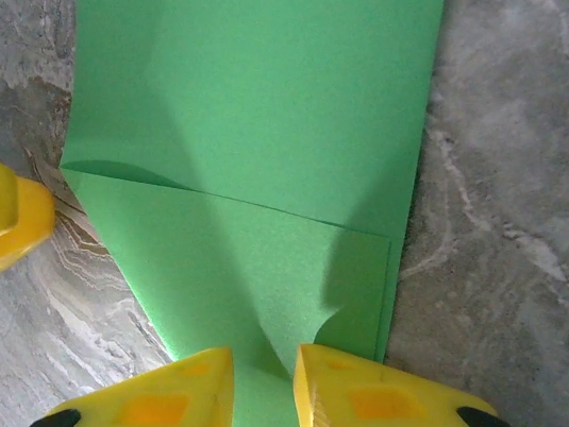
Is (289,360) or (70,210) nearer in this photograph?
(289,360)

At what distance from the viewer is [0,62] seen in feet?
0.442

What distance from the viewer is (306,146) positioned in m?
0.085

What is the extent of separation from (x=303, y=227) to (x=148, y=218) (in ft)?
0.150

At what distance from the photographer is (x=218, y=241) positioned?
9.9 centimetres

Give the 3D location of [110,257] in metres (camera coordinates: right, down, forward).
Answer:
(-0.053, 0.013, 0.123)

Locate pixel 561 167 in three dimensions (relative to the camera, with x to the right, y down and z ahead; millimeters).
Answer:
(42, -7, 65)

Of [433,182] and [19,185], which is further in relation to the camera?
[19,185]

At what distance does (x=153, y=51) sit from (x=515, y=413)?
10.8cm

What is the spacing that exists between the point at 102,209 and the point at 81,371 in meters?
0.064

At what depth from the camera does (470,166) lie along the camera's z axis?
7.1cm

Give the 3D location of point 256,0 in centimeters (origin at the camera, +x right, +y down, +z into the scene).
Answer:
(-0.6, -4.4, 8.5)

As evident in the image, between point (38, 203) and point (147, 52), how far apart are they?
5.7 cm

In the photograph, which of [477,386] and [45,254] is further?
[45,254]

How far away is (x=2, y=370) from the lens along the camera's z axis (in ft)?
0.565

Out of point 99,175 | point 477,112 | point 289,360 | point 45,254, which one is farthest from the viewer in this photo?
point 45,254

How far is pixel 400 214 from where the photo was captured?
0.078 meters

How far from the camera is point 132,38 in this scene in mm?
103

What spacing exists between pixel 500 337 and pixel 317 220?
0.039 metres

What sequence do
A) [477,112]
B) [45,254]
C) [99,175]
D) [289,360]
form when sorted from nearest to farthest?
[477,112]
[289,360]
[99,175]
[45,254]

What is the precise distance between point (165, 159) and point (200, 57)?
2.7 centimetres

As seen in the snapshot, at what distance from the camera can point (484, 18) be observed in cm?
6.6

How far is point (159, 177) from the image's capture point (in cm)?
10.6
